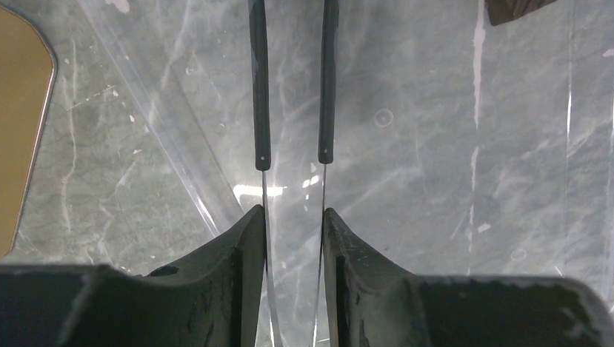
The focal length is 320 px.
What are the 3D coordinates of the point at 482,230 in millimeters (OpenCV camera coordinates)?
(123, 40, 223)

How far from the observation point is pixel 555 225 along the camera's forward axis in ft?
0.725

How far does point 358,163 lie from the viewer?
199 mm

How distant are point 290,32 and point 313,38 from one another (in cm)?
1.2

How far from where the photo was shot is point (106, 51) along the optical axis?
17.0cm

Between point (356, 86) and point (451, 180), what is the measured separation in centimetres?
8.9

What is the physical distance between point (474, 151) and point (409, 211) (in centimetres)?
5.6

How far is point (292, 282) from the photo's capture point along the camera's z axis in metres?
0.245

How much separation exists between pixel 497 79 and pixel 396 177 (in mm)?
79

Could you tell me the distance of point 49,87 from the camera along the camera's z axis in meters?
0.176

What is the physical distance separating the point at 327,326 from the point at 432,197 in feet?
0.465

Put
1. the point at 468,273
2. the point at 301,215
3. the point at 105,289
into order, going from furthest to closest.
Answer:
the point at 468,273 → the point at 301,215 → the point at 105,289

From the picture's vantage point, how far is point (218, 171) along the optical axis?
0.202 metres

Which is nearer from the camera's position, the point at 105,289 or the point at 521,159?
the point at 105,289

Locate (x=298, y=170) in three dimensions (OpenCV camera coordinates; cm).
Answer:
(-0.5, -0.2, 20.2)

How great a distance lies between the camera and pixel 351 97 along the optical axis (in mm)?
181

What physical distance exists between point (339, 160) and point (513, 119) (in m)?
0.105

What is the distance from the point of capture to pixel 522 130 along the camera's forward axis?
190 millimetres

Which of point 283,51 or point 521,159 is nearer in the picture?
point 283,51

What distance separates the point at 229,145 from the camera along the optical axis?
194 millimetres

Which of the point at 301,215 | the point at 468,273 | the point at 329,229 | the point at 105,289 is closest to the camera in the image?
the point at 105,289

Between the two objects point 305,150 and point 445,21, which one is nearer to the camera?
point 445,21

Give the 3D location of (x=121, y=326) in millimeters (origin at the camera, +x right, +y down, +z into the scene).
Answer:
(-23, 19, 39)
